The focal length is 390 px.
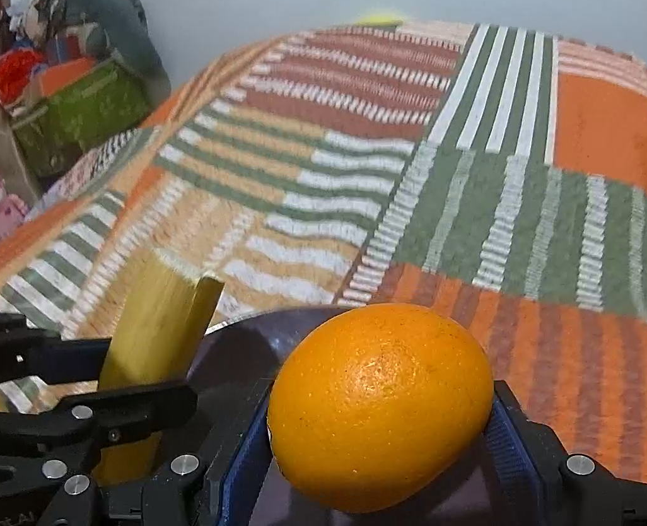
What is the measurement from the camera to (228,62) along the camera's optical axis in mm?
407

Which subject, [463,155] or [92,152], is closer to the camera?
[463,155]

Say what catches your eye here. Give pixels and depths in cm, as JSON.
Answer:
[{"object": "green box", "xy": [81, 118], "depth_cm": 112.4}]

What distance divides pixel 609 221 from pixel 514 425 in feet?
0.70

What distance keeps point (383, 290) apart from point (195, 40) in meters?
1.39

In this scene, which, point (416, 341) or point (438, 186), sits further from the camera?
point (438, 186)

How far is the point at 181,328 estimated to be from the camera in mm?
133

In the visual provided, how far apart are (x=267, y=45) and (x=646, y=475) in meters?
0.50

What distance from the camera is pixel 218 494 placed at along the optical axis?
6.8 cm

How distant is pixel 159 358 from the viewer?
13.2 centimetres

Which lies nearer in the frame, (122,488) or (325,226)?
(122,488)

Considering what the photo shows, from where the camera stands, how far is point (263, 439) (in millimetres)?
96

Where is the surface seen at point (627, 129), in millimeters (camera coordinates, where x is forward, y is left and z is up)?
(264, -272, 132)

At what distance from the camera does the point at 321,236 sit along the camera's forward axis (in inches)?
9.76

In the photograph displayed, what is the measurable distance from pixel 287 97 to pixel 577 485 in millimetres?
359

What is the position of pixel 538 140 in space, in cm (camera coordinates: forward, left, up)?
(27.4, -17.1, 10.5)

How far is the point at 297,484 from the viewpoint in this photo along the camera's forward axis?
0.09m

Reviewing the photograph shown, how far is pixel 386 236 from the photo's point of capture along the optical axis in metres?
0.24
